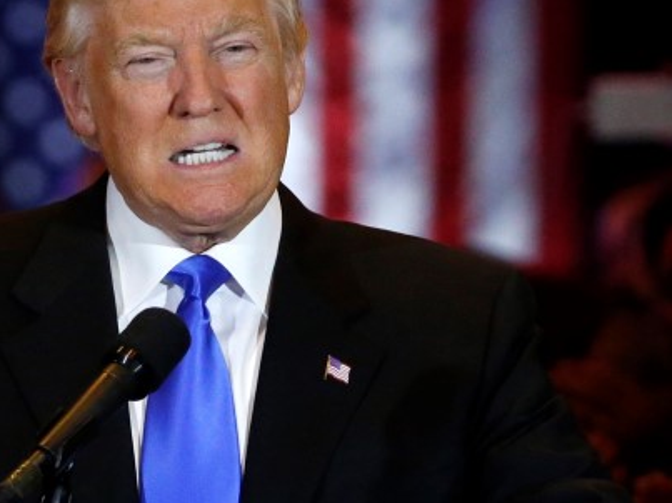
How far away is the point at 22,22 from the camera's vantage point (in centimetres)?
1789

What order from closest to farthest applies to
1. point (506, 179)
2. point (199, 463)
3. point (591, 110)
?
point (199, 463)
point (591, 110)
point (506, 179)

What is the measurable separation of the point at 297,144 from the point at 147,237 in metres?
13.1

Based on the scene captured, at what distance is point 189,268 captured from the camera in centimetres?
521

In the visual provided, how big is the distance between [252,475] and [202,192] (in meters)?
0.46

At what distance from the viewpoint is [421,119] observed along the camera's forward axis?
1868cm

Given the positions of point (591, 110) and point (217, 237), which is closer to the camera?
point (217, 237)

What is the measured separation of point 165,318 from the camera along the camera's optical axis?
437 centimetres

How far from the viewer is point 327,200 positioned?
18441mm

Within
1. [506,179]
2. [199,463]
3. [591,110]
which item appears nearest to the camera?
[199,463]

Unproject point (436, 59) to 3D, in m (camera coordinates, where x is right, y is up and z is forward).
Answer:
(0.48, 0.92, 18.68)

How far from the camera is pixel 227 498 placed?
5008 mm

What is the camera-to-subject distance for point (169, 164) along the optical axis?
17.4 ft

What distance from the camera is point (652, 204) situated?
982 centimetres

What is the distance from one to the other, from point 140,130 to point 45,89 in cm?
1251

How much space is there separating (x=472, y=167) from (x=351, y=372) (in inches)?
530

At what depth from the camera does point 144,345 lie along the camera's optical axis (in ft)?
14.1

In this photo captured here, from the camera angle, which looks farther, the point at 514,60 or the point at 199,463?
the point at 514,60

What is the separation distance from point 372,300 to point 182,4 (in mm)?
482

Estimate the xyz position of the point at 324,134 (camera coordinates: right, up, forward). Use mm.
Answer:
(-55, 558, 18498)

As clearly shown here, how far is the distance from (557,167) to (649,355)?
9.94 meters

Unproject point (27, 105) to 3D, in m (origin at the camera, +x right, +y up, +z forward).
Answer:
(-1.42, 0.67, 17.90)
